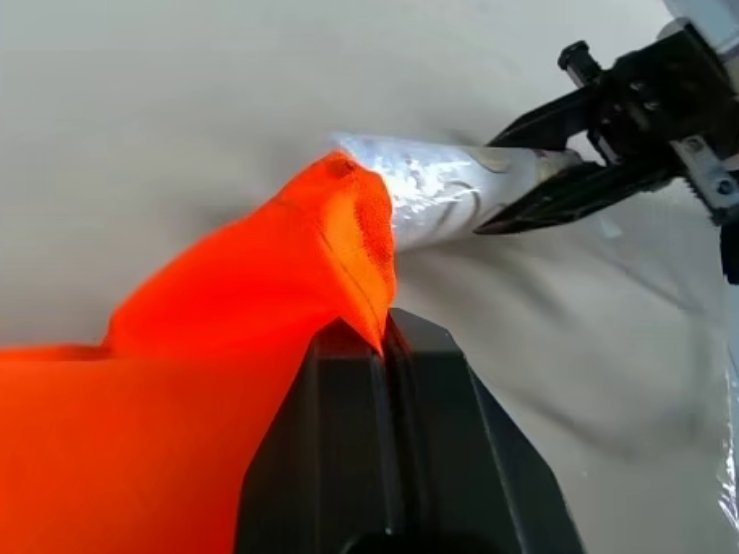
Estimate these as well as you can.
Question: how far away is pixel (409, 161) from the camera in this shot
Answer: ~21.5 centimeters.

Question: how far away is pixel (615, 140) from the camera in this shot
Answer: ~27.8 centimeters.

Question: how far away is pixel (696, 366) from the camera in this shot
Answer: ~29.3 centimeters.

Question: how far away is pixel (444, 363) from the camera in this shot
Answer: ~7.5 centimeters.

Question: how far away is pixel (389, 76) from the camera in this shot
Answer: ~32.3 centimeters.

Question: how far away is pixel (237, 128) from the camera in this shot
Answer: ~25.7 centimeters.

